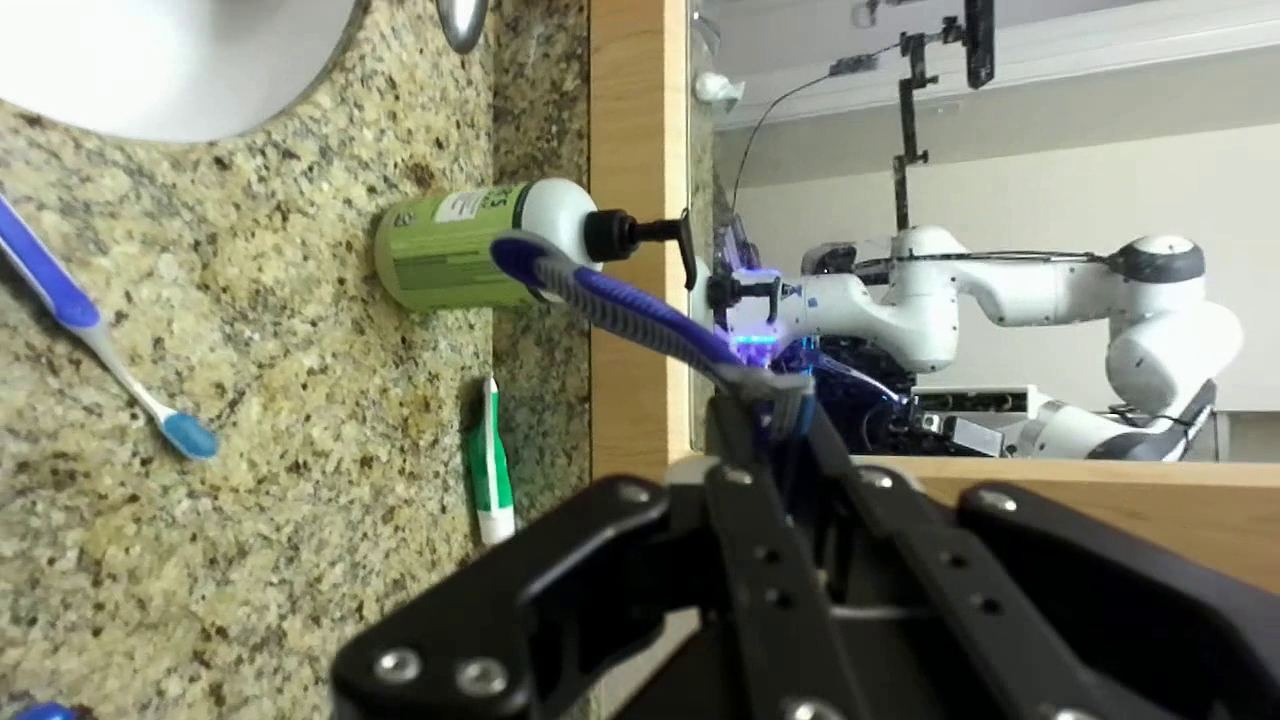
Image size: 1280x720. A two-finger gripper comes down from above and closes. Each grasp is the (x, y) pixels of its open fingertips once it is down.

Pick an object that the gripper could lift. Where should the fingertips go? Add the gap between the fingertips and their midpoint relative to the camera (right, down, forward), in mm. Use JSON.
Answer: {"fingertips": [[149, 461], [199, 403]], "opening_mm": 32, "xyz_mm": [-198, 29, 313]}

